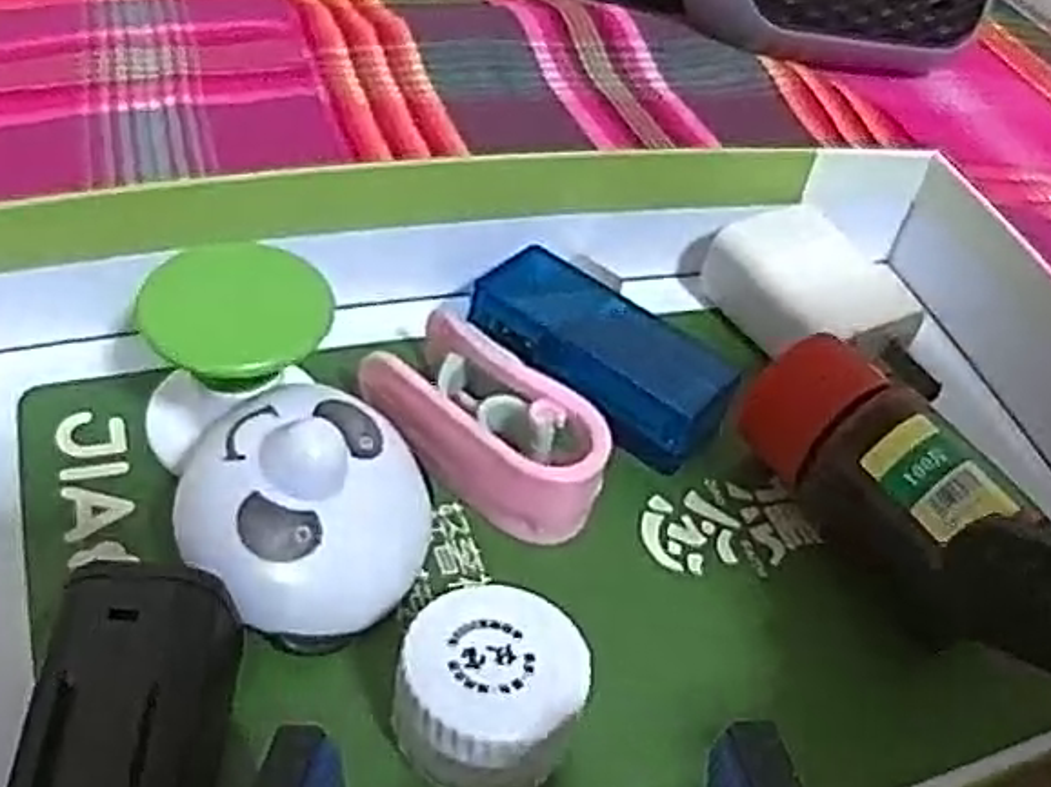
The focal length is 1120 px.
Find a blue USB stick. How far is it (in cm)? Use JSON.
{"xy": [599, 349], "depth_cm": 20.8}
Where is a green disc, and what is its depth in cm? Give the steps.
Location: (233, 311)
Endpoints: (135, 323), (332, 301)
Size in pixels = √((332 − 135)² + (323 − 301)²) = 198 px
Physical size ≈ 3.3 cm
Depth = focal length × physical size ÷ size in pixels = 1120 × 3.3 ÷ 198 = 18.7 cm
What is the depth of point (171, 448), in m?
0.191
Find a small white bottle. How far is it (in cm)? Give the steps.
Location: (493, 695)
Endpoints: (396, 670), (583, 717)
Size in pixels = √((583 − 396)² + (717 − 670)²) = 193 px
Physical size ≈ 2.6 cm
Depth = focal length × physical size ÷ size in pixels = 1120 × 2.6 ÷ 193 = 15.1 cm
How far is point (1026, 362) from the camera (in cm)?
23.5
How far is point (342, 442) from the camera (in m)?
0.170
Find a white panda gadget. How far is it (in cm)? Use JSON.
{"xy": [300, 513], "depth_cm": 16.5}
